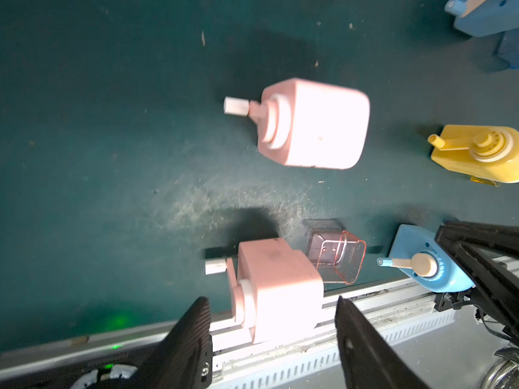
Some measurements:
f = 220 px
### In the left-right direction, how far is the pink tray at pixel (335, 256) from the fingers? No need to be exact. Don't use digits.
right: eight centimetres

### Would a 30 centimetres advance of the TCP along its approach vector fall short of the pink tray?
no

